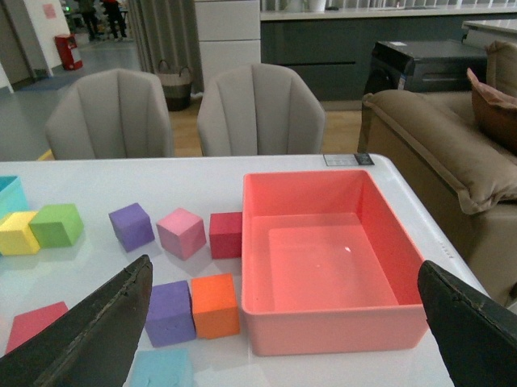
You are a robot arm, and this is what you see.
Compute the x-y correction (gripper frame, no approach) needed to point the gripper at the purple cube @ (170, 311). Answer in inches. The gripper should go 4.9 in left and 10.7 in down.
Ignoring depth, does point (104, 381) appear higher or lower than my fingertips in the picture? Point (104, 381) is lower in the picture.
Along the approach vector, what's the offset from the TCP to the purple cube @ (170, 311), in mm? 212 mm more.
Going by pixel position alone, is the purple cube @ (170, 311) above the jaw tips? No.
